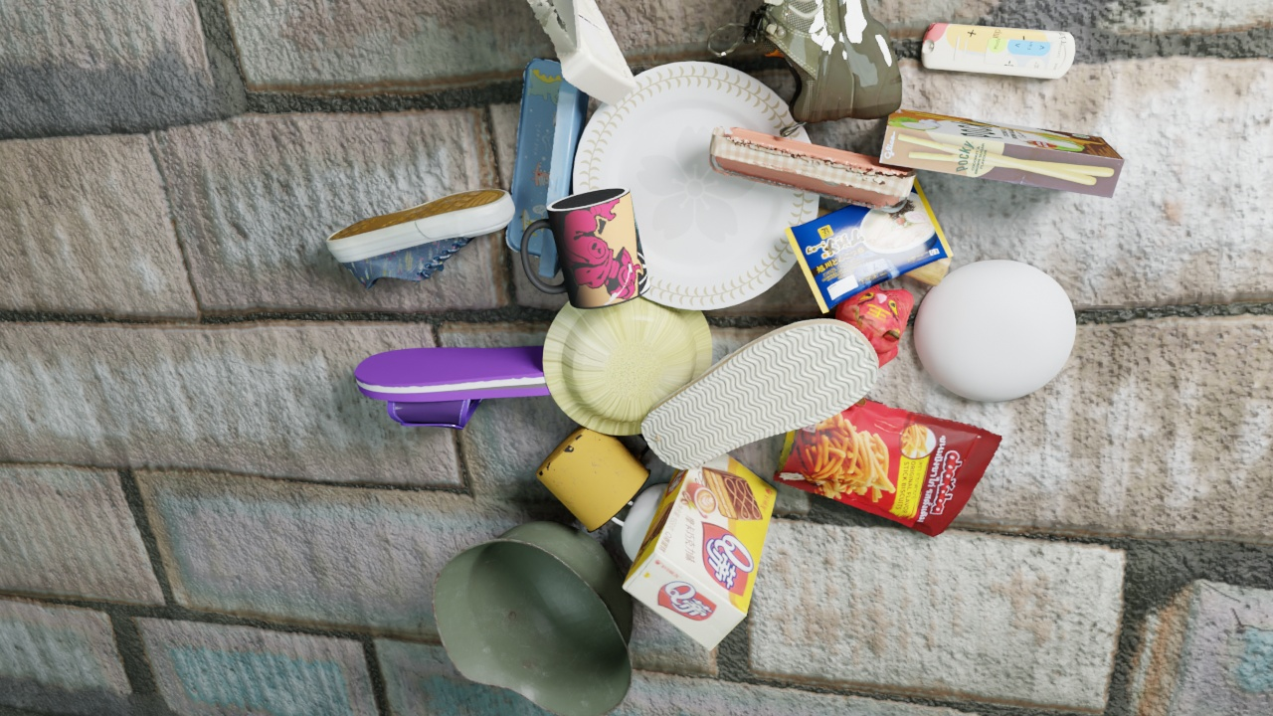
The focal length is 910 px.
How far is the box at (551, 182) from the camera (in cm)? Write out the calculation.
Edges: (558, 61), (534, 254)
Actual size ≈ 19.9 cm
Apparent size = √((558 − 534)² + (254 − 61)²) = 194 px
Depth = focal length × actual size / apparent size = 910 × 19.9 / 194 = 93.3 cm
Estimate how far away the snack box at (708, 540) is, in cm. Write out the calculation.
Edges: (745, 467), (673, 625)
Actual size ≈ 18.3 cm
Apparent size = √((745 − 673)² + (625 − 467)²) = 174 px
Depth = focal length × actual size / apparent size = 910 × 18.3 / 174 = 95.7 cm
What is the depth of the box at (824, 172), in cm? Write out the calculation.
Edges: (710, 143), (910, 192)
Actual size ≈ 18.5 cm
Apparent size = √((910 − 710)² + (192 − 143)²) = 206 px
Depth = focal length × actual size / apparent size = 910 × 18.5 / 206 = 81.7 cm
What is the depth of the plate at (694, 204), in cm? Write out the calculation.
Edges: (696, 61), (696, 310)
Actual size ≈ 24.3 cm
Apparent size = 310 − 61 = 249 px
Depth = focal length × actual size / apparent size = 910 × 24.3 / 249 = 88.8 cm
